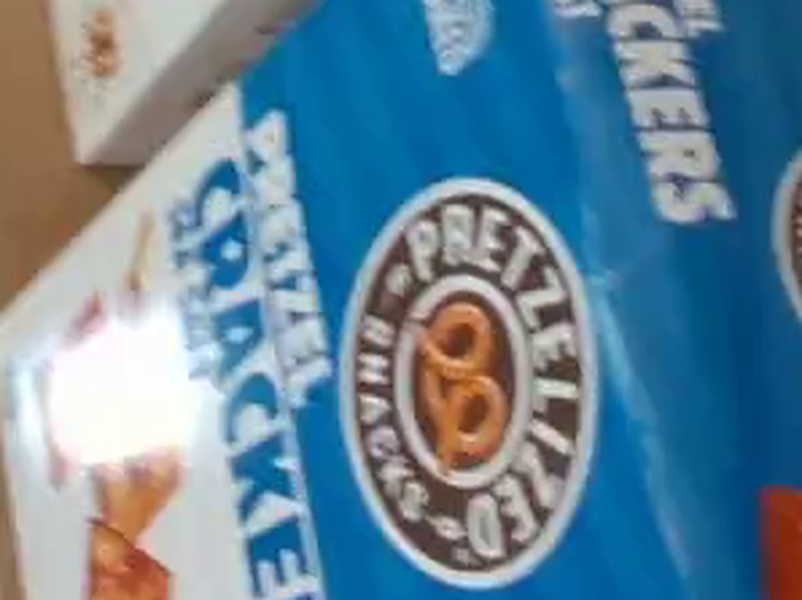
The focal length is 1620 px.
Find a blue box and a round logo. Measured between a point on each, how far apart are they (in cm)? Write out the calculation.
Blue box: at (526, 445), depth: about 21.6 cm
Round logo: at (464, 372), depth: about 22.8 cm
Gap in the image plane: about 1.1 cm
Depth gap = 22.8 - 21.6 = 1.2 cm
Distance = sqrt(gap in the image plane^2 + depth gap^2) = sqrt(1.1^2 + 1.2^2) = 1.6 cm
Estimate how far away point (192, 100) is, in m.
0.397
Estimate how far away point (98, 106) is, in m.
0.413
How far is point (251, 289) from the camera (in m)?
0.278
